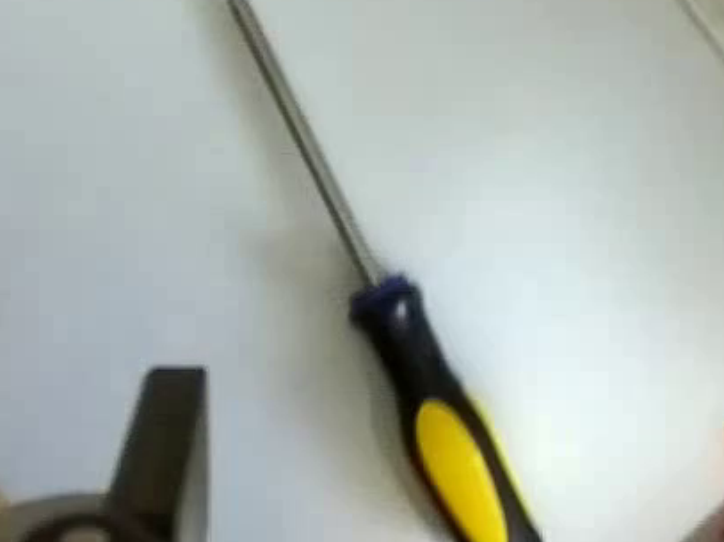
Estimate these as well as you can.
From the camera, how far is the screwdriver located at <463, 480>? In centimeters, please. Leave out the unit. 39.1
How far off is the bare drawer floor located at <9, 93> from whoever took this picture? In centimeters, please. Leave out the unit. 40.5
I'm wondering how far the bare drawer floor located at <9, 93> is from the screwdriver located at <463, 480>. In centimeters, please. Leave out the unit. 18.4
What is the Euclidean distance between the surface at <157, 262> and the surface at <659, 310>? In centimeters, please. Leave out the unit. 15.4
